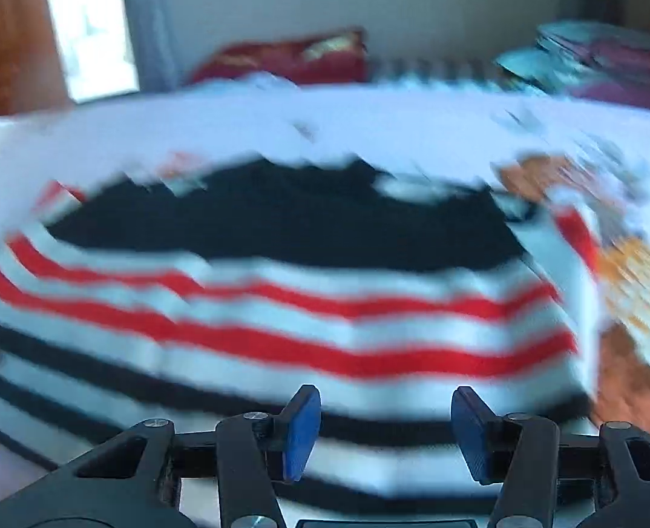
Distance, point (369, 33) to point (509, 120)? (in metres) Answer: ~1.489 metres
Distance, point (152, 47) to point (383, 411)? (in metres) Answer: ~2.089 metres
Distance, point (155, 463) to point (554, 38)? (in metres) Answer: ~1.345 metres
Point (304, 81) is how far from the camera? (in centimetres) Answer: ~137.5 centimetres
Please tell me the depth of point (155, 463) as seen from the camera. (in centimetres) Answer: ~7.3 centimetres
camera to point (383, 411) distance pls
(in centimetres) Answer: ~19.4 centimetres
